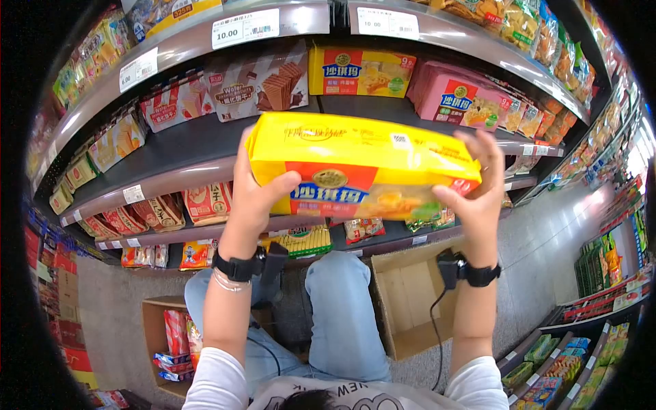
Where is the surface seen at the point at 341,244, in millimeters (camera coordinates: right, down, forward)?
(-4, 168, 895)

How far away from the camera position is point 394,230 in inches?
37.51

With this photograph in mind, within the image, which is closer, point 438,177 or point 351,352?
point 438,177

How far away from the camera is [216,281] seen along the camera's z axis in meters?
0.235

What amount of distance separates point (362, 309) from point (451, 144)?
40.0 centimetres

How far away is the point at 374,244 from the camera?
0.927 meters

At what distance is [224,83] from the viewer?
311mm

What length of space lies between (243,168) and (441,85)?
406 millimetres

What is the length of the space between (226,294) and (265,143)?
207 mm

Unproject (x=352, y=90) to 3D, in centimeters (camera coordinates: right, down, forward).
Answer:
(2.3, -27.5, 45.2)

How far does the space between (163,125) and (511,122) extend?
100.1 cm

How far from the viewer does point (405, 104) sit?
47.9cm

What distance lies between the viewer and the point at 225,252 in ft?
0.747

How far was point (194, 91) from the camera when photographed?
1.130 ft

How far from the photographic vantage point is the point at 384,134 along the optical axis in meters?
0.190

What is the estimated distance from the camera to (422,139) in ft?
0.642

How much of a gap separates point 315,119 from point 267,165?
0.062 meters

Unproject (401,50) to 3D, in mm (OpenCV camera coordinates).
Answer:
(130, -340, 358)

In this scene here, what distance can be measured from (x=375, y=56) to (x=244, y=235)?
0.434m
